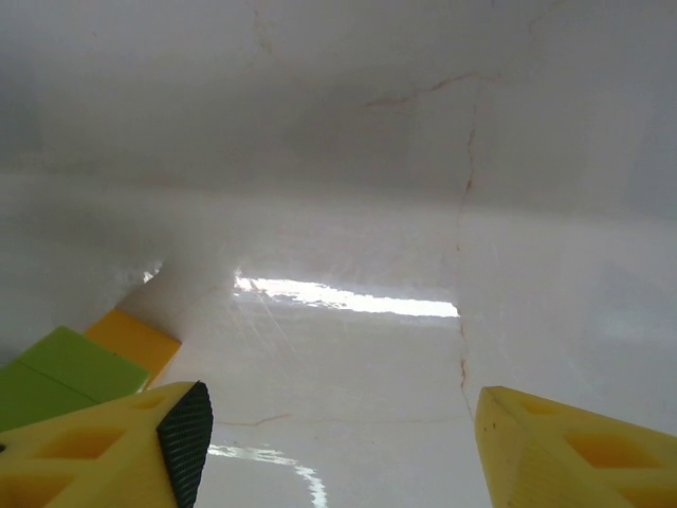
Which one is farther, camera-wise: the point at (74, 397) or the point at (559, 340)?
the point at (559, 340)
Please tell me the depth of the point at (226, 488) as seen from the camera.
7.9 inches
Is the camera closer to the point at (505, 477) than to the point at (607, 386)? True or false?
true
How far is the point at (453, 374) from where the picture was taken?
6.7 inches
